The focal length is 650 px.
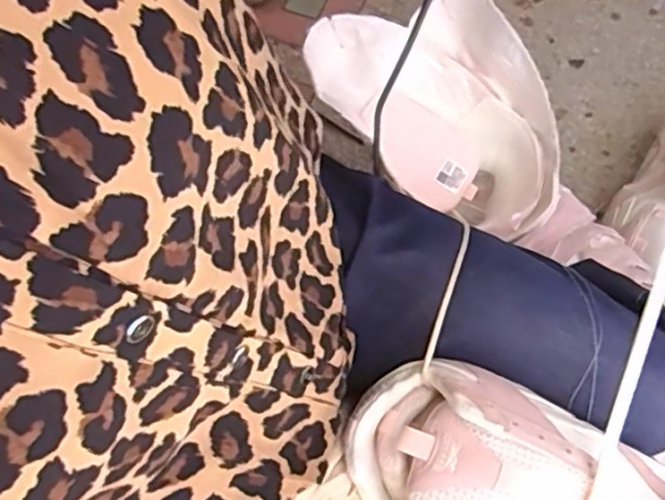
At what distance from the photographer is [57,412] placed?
0.219 meters

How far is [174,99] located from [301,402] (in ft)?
0.662

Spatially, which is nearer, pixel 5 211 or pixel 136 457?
pixel 5 211

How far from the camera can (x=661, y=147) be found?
82.9 cm

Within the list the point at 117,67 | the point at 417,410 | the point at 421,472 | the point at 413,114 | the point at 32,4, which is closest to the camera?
the point at 32,4

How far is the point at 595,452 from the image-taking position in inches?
14.74

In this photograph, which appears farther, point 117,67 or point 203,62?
point 203,62

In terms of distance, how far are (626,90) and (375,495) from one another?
796 mm

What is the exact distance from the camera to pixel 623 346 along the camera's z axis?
0.398 meters

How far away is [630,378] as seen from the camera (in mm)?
388

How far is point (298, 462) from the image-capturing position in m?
0.376

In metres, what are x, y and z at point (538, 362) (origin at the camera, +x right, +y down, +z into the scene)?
(0.135, 0.074, 0.408)

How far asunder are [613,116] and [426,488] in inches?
29.87

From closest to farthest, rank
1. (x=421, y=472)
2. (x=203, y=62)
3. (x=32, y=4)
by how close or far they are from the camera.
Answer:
1. (x=32, y=4)
2. (x=203, y=62)
3. (x=421, y=472)

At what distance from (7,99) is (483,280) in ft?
1.027

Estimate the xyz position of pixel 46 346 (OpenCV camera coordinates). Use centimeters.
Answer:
(-8.7, 3.0, 21.2)

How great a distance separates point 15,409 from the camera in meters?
0.208

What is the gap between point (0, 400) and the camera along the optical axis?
0.204 metres

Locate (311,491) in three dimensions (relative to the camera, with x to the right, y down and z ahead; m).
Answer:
(-0.011, 0.148, 0.395)

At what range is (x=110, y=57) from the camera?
209mm

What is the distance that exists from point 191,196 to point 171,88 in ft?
0.131

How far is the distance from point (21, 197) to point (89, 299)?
37 mm

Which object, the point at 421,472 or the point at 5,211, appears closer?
the point at 5,211
